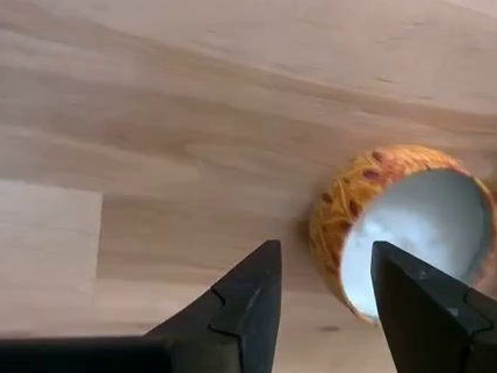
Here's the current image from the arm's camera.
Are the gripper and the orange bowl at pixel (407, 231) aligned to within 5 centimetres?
Yes
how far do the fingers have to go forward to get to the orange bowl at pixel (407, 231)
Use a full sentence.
Only counting the approach direction, the orange bowl at pixel (407, 231) is forward of the fingertip plane by 2.6 centimetres.
